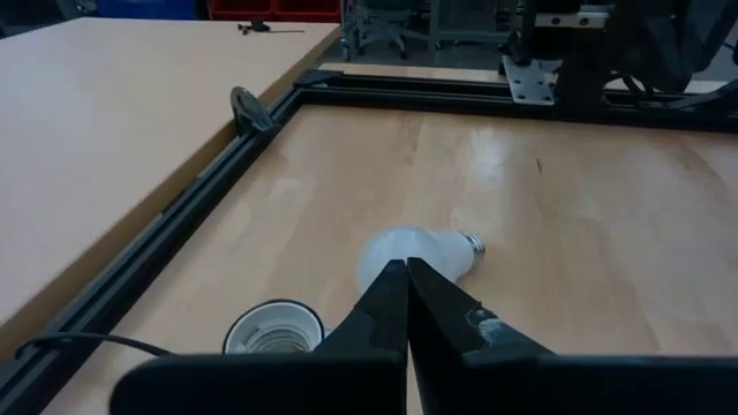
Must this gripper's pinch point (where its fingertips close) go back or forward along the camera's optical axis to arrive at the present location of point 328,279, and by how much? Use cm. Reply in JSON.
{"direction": "forward", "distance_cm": 16.5}

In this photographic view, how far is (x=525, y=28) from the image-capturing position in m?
0.308

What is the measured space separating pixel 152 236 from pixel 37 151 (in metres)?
0.262

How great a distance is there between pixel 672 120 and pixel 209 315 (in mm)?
539

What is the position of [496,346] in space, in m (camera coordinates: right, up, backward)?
(0.020, -0.022, -0.059)

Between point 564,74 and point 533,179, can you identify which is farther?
point 564,74

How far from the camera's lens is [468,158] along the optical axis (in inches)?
15.94

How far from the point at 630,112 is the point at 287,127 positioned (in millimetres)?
419

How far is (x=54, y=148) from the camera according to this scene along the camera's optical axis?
1.401 feet

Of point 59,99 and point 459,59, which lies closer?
point 59,99

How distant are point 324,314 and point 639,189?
1.053ft

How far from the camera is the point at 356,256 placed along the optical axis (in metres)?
0.293

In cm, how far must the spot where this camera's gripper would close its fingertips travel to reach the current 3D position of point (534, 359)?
7.2

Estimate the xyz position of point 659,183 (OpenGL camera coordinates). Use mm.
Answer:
(282, 27, -362)

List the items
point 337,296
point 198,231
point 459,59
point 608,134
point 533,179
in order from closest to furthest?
point 337,296 < point 198,231 < point 533,179 < point 608,134 < point 459,59

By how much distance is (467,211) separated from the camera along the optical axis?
0.334 m

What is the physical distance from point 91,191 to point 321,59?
1.733 ft

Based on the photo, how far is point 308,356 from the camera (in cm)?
3.6

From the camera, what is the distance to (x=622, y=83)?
0.495 meters

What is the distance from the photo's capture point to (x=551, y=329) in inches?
9.43

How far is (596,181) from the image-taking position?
14.47 inches

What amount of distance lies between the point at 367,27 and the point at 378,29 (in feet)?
0.354

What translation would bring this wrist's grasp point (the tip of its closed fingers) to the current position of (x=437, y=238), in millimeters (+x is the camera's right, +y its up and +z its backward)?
(34, 1, -140)

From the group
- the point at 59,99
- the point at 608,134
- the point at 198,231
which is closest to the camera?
the point at 198,231

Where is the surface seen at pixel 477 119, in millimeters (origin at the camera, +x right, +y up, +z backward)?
(136, 117, -478)

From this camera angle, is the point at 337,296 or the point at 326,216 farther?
the point at 326,216

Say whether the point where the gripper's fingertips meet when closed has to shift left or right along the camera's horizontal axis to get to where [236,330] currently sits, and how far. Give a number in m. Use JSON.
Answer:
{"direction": "left", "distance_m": 0.068}
